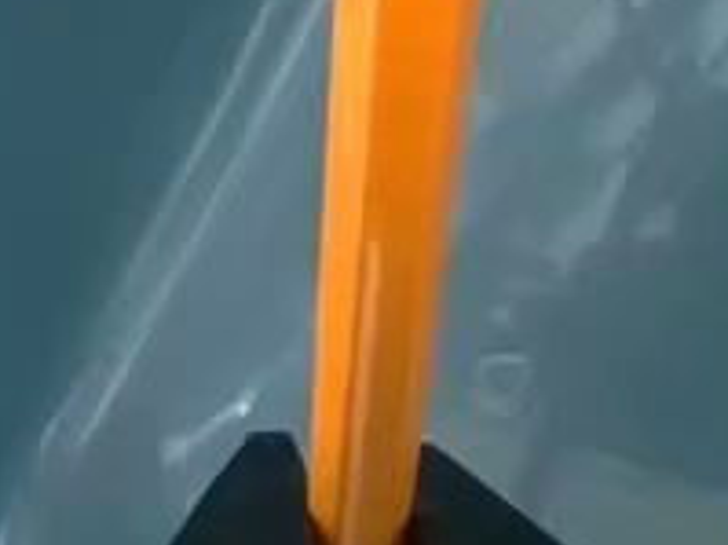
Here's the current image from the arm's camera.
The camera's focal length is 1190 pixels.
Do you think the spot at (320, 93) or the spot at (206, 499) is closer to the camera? The spot at (206, 499) sits closer.
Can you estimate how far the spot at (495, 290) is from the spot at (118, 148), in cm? About 5.6cm apart.
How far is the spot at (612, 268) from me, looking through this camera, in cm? Roughly 16.3cm from the viewpoint.
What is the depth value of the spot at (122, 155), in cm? 16.2cm or so.
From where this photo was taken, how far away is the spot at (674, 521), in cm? Roughly 16.3cm.
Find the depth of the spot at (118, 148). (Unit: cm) I'd estimate 16.0cm.
